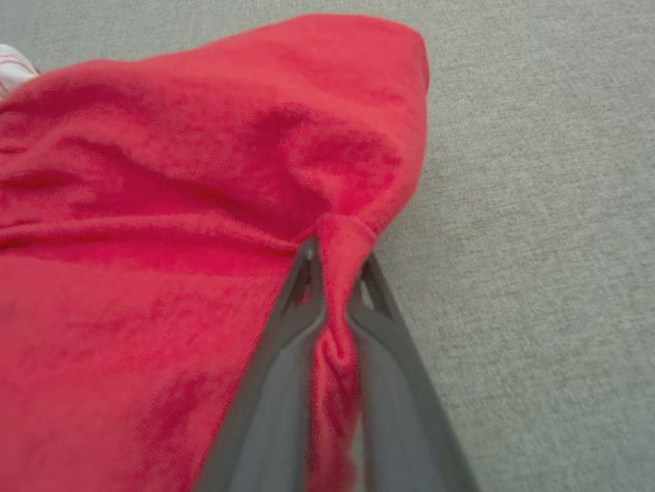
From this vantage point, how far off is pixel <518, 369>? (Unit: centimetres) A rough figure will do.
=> 11 centimeters.
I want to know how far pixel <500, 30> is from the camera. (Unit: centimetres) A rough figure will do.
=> 19 centimeters.
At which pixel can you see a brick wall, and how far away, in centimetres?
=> I don't see the brick wall anywhere in the frame.
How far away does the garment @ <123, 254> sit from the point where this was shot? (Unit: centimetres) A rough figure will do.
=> 12 centimeters.
